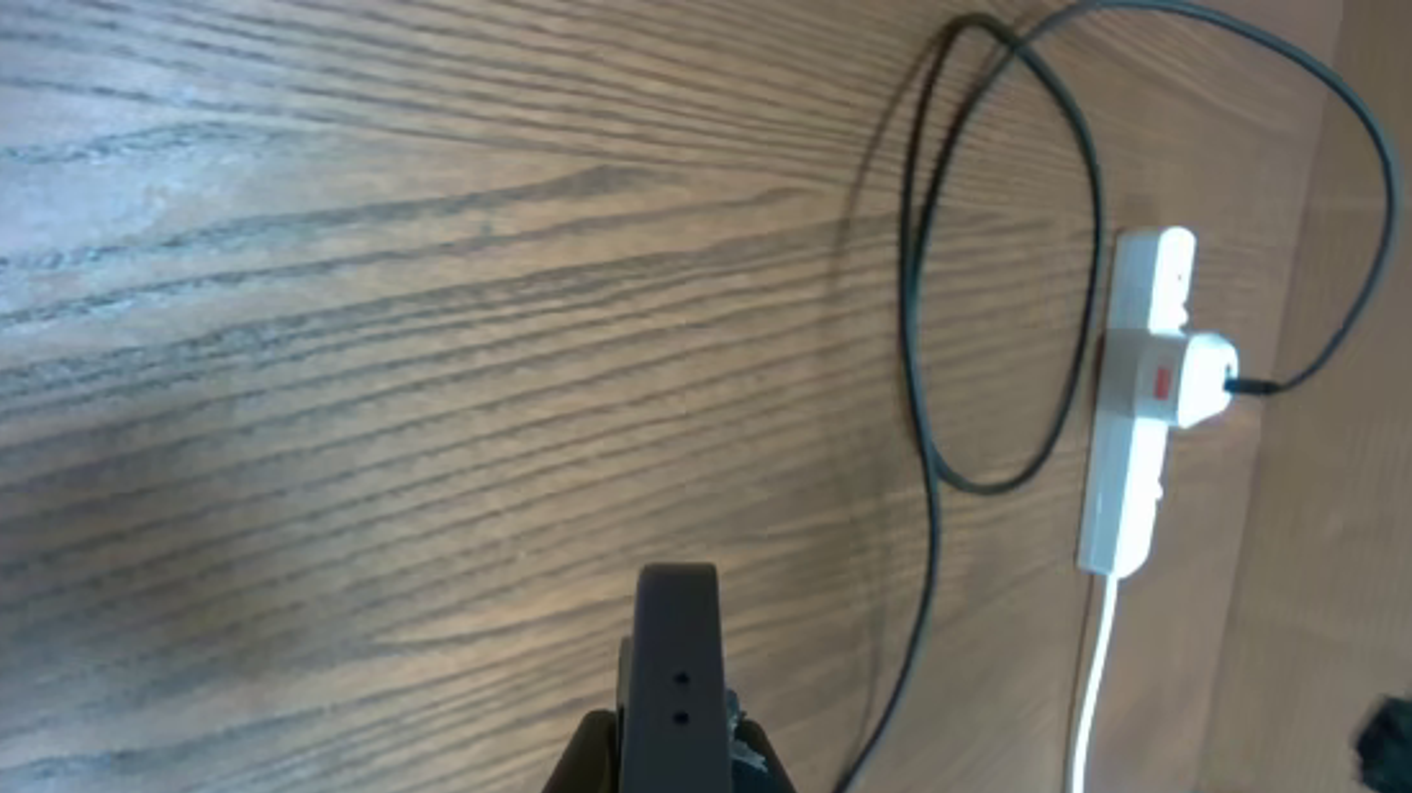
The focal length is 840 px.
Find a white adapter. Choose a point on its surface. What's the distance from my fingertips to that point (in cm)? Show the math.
Where the fingertips would meet: pixel (679, 758), depth ≈ 9.5 cm
White adapter: pixel (1166, 368), depth ≈ 45.0 cm
Ahead = object depth − fingertip depth = 45.0 − 9.5 = 35.5 cm
Right of the fingertips ≈ 26.1 cm
Down from the fingertips ≈ -8.6 cm
Total distance = √(ahead² + right² + down²) = √(35.5² + 26.1² + (-8.6)²) = 44.9 cm
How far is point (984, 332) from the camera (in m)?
0.390
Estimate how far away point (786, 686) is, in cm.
33.7
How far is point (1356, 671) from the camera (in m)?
0.755
